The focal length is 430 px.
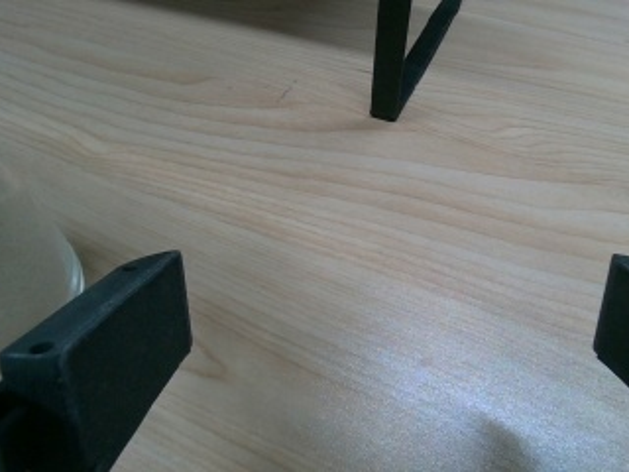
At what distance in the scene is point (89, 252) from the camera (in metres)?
0.115

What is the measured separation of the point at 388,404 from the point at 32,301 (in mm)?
71

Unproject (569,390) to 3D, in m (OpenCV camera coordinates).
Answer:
(0.055, 0.033, 0.086)

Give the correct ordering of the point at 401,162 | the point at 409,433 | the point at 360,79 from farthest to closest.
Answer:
1. the point at 360,79
2. the point at 401,162
3. the point at 409,433

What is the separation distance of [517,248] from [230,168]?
3.49 inches

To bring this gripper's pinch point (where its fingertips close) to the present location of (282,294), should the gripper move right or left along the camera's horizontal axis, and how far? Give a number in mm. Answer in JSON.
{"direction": "left", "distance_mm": 27}

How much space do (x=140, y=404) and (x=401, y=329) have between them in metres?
0.057

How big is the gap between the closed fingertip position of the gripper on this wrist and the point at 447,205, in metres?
0.030

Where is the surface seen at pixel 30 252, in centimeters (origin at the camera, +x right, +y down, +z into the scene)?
(-5.2, 0.3, 8.3)

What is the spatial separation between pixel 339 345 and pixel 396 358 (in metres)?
0.013

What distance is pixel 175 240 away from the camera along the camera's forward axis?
11.7 cm

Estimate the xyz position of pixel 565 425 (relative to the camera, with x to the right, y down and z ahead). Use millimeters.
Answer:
(51, 39, 82)

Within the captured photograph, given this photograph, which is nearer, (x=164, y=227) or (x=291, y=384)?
(x=291, y=384)

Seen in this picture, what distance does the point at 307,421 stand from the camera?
0.278ft

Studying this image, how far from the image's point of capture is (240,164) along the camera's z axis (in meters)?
0.137

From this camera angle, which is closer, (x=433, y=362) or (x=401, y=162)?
(x=433, y=362)

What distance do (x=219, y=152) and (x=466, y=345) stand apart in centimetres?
9.6

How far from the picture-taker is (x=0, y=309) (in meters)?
0.078

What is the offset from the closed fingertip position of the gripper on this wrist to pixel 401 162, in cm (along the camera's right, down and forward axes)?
(1.0, -3.3, 2.6)

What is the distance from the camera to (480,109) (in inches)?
6.21

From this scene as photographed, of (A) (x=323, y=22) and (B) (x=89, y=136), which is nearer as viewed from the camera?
(B) (x=89, y=136)

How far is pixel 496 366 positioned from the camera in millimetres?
91

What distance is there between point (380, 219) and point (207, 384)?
0.062 m

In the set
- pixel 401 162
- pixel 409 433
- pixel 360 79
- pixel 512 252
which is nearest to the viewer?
pixel 409 433

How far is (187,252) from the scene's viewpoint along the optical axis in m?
0.114

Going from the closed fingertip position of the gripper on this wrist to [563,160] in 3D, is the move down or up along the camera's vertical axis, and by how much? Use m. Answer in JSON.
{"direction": "up", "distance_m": 0.034}

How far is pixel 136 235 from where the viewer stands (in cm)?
11.9
